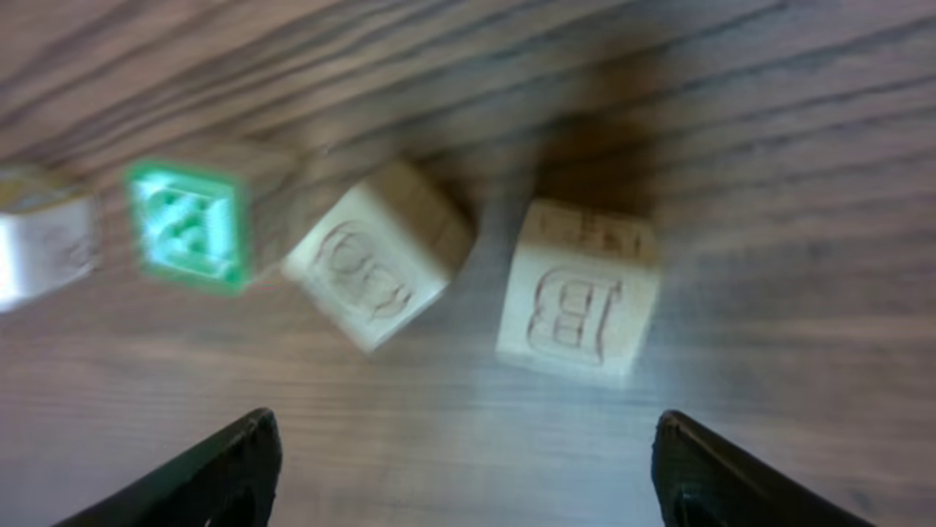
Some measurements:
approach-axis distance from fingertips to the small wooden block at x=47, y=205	7 centimetres
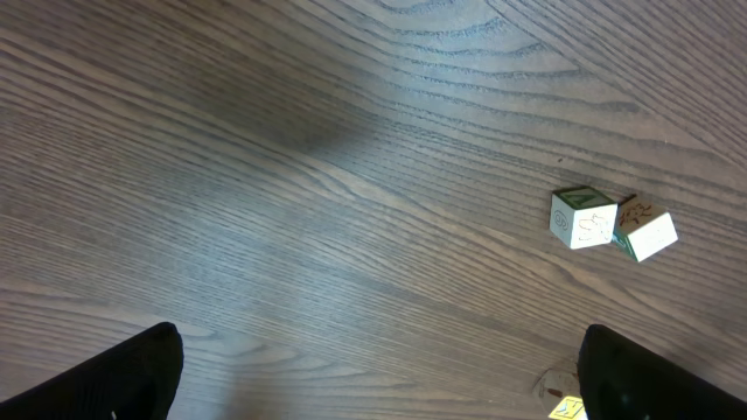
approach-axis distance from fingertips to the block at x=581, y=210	15 centimetres
